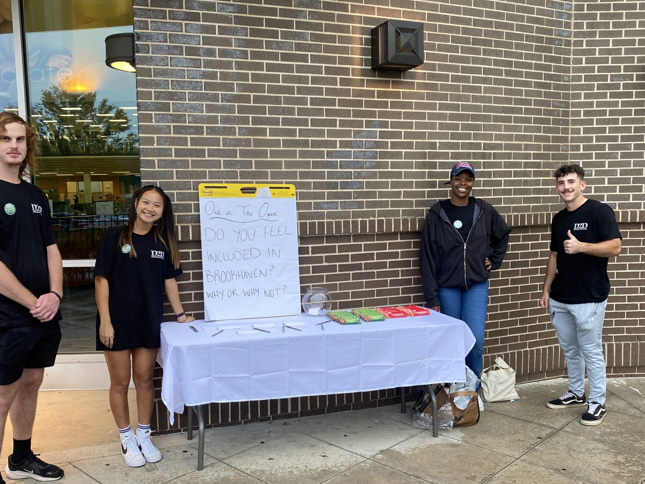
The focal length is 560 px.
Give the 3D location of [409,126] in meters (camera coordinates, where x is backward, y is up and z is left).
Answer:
(-5.06, 1.03, -0.77)

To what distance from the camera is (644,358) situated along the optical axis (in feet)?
19.3

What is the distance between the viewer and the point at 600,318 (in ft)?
15.3

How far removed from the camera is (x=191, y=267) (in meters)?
4.39

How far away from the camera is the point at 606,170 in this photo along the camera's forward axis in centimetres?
585

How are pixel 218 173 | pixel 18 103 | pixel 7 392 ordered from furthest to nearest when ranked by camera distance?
pixel 18 103 > pixel 218 173 > pixel 7 392

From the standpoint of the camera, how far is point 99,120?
5.77 metres

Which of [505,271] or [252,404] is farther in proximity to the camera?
[505,271]

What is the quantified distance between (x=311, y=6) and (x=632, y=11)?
3.44 metres

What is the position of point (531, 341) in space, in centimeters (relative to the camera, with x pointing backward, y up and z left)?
(-573, -100, -211)

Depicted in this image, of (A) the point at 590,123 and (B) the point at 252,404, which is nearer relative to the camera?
(B) the point at 252,404

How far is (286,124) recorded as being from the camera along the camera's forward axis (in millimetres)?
4628

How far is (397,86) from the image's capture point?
5.00m

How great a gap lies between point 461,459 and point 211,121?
122 inches

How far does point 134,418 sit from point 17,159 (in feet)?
7.80

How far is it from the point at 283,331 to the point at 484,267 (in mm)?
1866

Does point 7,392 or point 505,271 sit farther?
point 505,271

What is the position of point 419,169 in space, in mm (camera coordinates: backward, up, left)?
(-5110, 654, -867)

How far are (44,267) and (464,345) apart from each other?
3.01 metres

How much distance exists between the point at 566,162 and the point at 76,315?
5314 millimetres

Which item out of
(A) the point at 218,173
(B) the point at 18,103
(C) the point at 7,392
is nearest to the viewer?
(C) the point at 7,392

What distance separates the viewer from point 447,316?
15.1 ft

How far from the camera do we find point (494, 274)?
17.8 feet
